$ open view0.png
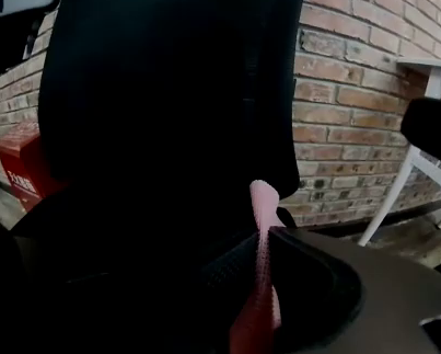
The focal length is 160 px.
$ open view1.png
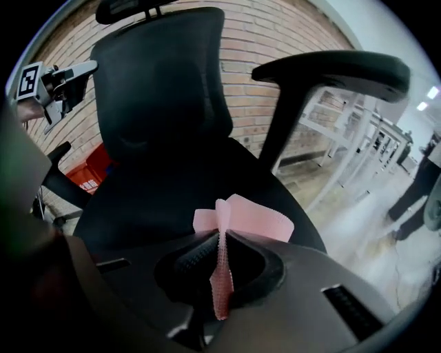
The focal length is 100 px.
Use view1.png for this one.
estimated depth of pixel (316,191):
28.4 inches
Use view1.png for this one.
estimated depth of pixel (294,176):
33.3 inches
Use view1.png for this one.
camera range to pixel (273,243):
2.6 inches
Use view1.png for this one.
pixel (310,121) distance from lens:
14.6 inches
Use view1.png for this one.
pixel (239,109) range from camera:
20.7 inches
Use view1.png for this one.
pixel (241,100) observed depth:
19.4 inches
